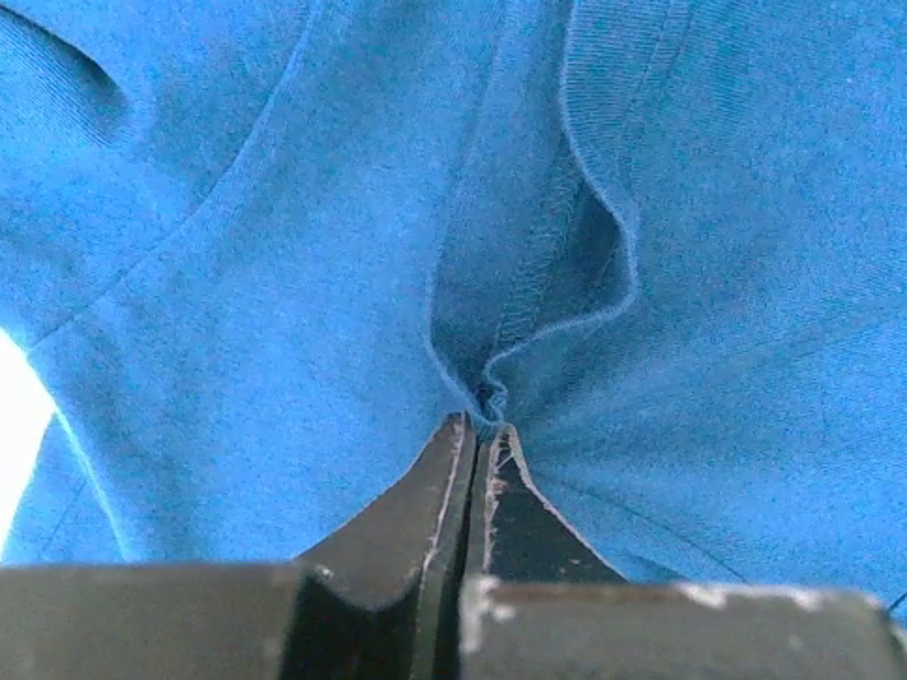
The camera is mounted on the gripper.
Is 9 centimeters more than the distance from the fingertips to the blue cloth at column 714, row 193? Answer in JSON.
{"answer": true}
